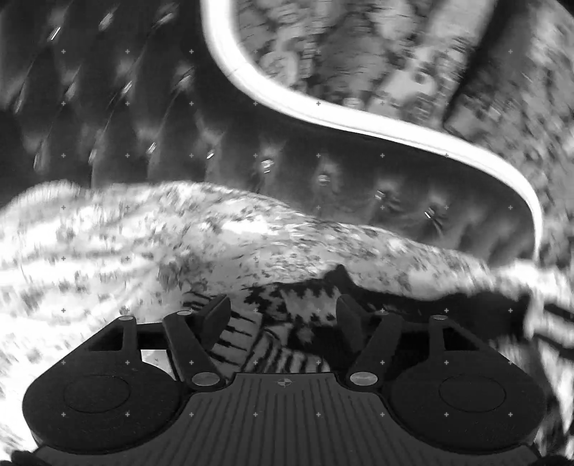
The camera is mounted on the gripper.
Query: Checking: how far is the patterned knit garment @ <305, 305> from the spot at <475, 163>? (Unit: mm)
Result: Looks like 399 millimeters.
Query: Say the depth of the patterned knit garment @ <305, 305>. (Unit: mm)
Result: Somewhere near 235 millimeters.
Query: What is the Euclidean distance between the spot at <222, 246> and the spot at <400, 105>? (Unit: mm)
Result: About 346 millimeters.
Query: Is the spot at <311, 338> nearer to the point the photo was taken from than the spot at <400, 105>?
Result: Yes
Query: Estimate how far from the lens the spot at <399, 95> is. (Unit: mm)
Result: The spot at <399, 95> sits about 349 millimeters away.
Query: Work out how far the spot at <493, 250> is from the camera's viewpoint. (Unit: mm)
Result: It's 416 millimeters away.
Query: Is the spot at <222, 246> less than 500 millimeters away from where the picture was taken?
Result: Yes
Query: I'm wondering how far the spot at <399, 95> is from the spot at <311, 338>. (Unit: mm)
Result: Somewhere around 377 millimeters.
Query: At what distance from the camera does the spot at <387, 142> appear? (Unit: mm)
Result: Approximately 381 millimeters.
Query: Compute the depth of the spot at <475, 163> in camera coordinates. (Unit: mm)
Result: 371 millimeters, roughly.
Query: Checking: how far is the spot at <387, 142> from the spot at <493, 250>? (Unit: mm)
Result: Close to 315 millimeters.
